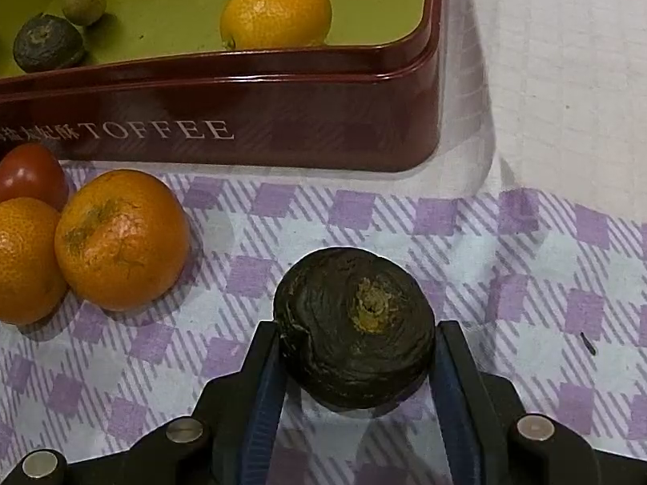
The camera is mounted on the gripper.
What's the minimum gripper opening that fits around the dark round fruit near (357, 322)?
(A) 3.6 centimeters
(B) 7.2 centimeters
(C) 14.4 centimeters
(A)
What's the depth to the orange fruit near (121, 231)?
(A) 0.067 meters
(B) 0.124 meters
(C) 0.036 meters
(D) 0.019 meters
(B)
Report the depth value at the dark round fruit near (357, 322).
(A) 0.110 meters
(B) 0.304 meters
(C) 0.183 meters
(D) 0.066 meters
(A)
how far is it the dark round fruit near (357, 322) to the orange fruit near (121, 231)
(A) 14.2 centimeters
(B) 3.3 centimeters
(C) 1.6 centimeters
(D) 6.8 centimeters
(D)
